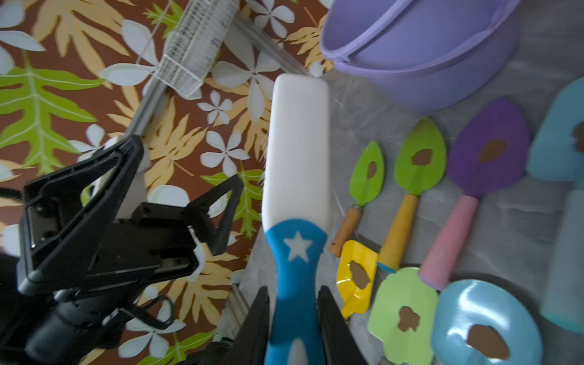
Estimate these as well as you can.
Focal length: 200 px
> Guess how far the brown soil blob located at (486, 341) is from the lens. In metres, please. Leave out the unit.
0.187
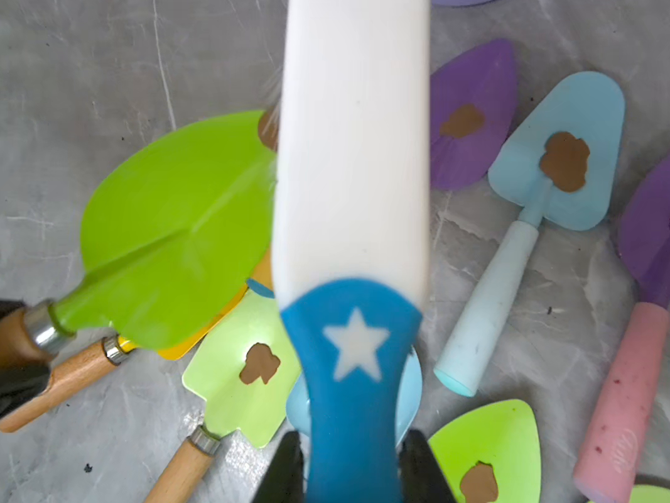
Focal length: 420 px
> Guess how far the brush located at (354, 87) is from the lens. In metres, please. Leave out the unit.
0.092
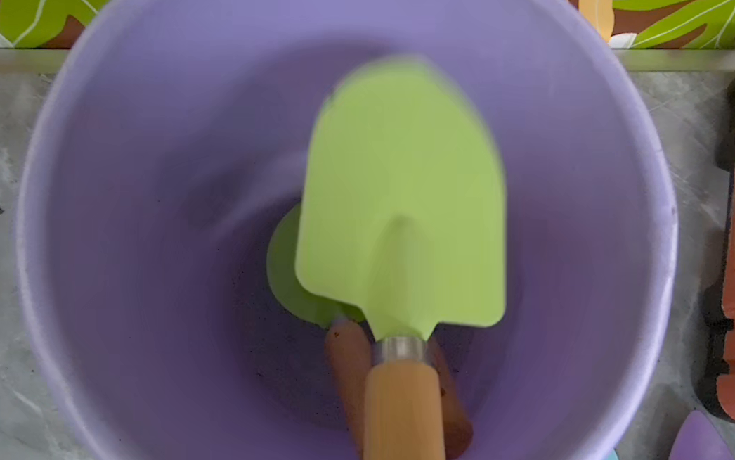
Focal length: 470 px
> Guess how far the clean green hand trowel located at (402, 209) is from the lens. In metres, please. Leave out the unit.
0.162
